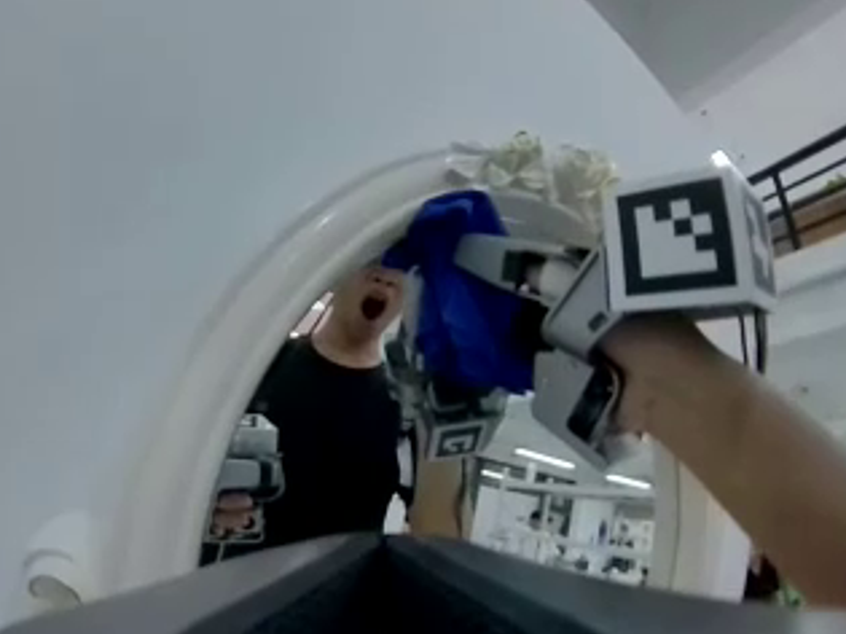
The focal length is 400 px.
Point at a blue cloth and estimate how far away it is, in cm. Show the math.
Location: (463, 331)
Edges: (433, 199), (477, 390)
Size in pixels = √((477 − 433)² + (390 − 199)²) = 196 px
True size ≈ 14.4 cm
Depth = focal length × true size ÷ size in pixels = 400 × 14.4 ÷ 196 = 29.4 cm
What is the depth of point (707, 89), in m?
2.60
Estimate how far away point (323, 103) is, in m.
0.29
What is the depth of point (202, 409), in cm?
20.5
